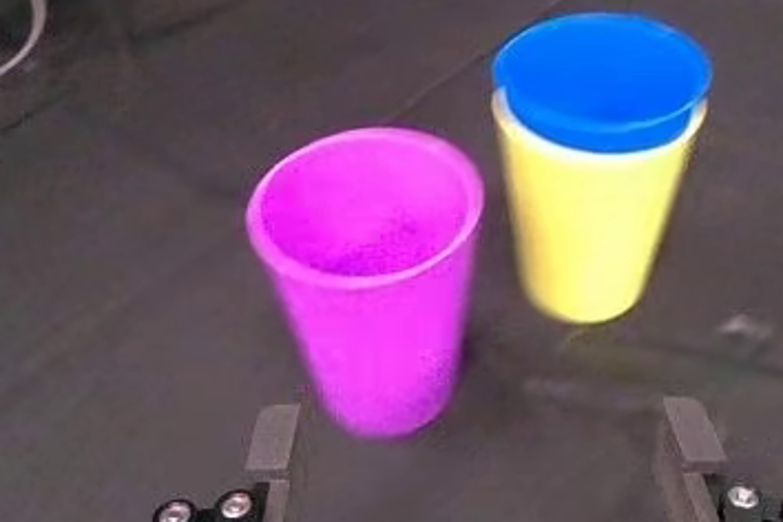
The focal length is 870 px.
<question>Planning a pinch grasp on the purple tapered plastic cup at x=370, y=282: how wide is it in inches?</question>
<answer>~2.2 inches</answer>
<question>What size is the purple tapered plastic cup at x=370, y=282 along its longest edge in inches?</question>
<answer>~3.6 inches</answer>
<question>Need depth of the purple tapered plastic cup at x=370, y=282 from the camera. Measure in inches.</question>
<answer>~8.6 inches</answer>
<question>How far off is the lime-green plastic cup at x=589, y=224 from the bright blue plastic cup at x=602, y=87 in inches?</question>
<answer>~2.2 inches</answer>
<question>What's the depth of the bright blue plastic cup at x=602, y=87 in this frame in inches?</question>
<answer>~11.9 inches</answer>
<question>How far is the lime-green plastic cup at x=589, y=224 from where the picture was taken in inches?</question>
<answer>~10.6 inches</answer>
